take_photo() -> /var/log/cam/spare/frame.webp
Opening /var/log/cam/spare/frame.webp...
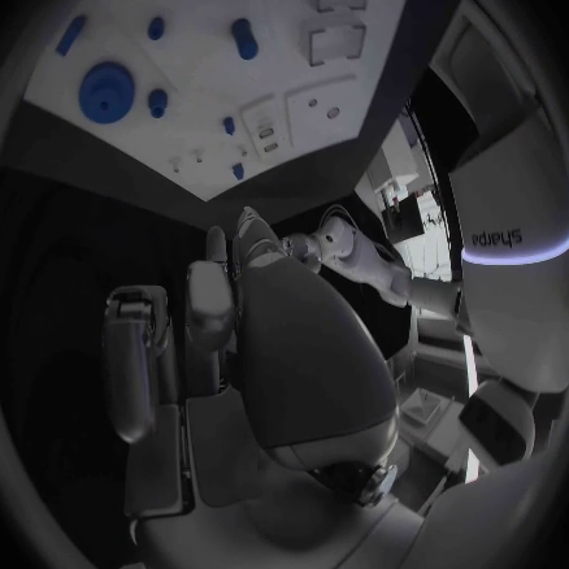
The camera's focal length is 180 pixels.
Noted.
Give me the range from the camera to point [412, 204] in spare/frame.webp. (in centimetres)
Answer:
130.0 cm.
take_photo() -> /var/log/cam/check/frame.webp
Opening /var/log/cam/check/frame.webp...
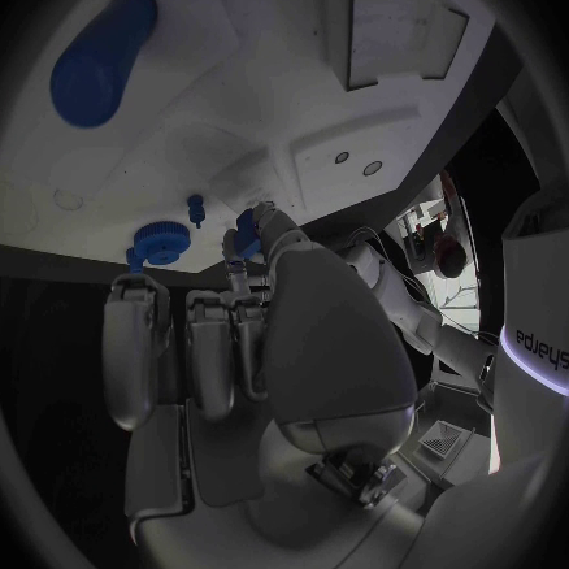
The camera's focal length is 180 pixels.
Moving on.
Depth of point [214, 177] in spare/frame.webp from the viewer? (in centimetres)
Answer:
30.4 cm.
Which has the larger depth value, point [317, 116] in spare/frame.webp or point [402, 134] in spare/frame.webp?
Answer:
Point [402, 134] in spare/frame.webp.
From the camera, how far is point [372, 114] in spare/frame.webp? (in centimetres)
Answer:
26.1 cm.
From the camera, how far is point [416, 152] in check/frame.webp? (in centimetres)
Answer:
14.7 cm.
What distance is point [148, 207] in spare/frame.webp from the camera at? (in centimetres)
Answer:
28.1 cm.
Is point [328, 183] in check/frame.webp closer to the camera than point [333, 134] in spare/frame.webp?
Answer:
Yes.
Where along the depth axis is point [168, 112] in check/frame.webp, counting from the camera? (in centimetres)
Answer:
5.5 cm.
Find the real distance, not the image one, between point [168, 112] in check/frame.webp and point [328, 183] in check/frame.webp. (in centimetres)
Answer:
15.1 cm.
